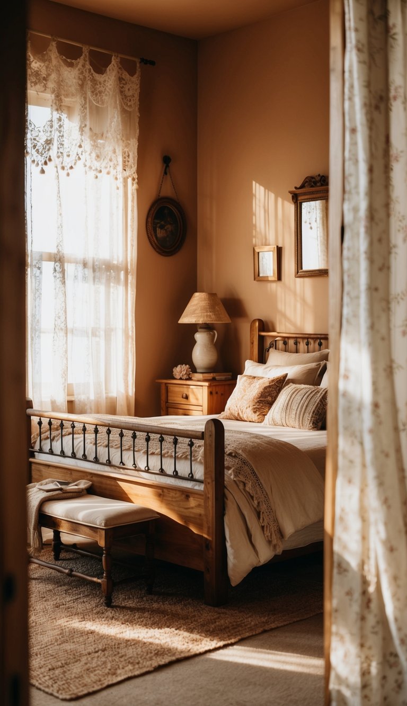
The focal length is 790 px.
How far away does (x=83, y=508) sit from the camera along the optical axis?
145 inches

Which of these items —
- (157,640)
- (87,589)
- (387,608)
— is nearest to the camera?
(387,608)

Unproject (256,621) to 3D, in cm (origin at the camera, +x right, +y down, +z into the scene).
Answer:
(23, 116, 341)

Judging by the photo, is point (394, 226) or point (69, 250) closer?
point (394, 226)

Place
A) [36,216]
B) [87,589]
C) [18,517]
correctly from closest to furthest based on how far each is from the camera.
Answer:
1. [18,517]
2. [87,589]
3. [36,216]

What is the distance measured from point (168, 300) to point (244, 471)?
3.00 m

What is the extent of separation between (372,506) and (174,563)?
179 cm

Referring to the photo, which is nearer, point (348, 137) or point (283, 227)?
point (348, 137)

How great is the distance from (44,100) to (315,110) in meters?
1.92

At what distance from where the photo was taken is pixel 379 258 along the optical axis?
2.24 m

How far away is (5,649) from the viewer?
1482mm

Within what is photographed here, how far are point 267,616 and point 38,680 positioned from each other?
1093 mm

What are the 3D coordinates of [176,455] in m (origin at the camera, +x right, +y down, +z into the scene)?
(-0.13, 0.50, 3.81)

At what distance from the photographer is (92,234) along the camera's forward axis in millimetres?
5742

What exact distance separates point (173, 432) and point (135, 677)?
1.17m

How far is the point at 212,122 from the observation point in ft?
21.2

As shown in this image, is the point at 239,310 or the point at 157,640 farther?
the point at 239,310

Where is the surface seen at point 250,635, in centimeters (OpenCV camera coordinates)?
(20, 117, 325)

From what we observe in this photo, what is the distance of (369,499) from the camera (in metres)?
2.19

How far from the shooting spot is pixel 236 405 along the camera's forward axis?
520 cm

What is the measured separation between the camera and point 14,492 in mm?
1520

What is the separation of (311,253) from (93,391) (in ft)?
6.17

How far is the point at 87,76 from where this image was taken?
223 inches
